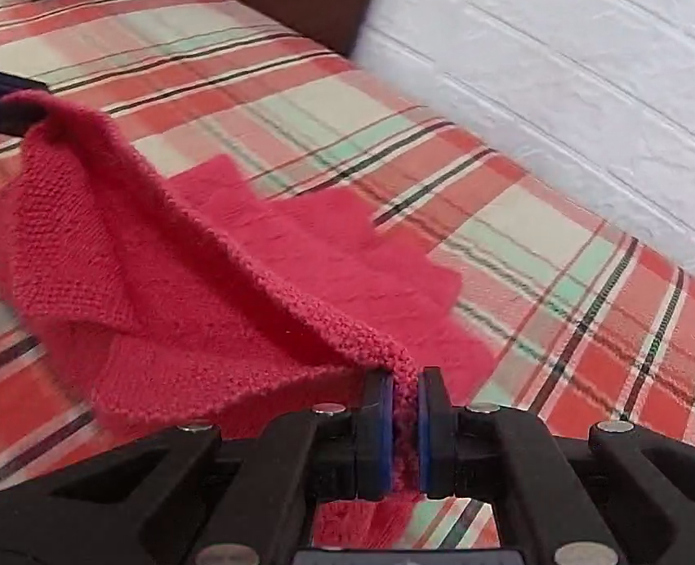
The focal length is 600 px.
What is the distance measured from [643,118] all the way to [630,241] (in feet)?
0.378

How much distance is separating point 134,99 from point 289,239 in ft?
0.689

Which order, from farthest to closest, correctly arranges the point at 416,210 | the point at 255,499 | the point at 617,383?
the point at 416,210 → the point at 617,383 → the point at 255,499

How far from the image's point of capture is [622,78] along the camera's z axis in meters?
0.481

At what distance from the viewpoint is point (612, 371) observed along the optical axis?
35.3 cm

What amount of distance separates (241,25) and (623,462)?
619mm

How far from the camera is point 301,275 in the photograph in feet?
1.040

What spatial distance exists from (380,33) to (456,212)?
27.5 centimetres

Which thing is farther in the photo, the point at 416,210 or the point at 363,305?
the point at 416,210

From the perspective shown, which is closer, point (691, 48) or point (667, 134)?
point (691, 48)

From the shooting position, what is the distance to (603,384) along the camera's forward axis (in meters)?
0.343

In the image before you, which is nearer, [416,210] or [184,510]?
[184,510]

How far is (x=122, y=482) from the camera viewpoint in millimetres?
78

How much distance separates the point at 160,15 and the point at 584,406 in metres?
0.539

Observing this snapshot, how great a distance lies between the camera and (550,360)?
347mm

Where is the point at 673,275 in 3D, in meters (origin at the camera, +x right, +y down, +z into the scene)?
(0.265, -0.002, 0.450)

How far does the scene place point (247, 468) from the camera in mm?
79

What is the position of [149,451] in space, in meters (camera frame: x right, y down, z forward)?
(-0.030, 0.025, 0.085)

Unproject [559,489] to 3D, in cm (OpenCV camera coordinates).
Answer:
(2.6, 2.6, 7.0)

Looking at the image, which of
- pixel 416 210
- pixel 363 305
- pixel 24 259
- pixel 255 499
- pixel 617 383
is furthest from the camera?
pixel 416 210

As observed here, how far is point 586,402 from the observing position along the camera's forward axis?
330mm

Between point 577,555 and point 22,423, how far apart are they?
0.240 m

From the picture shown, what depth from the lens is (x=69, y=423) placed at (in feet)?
0.780
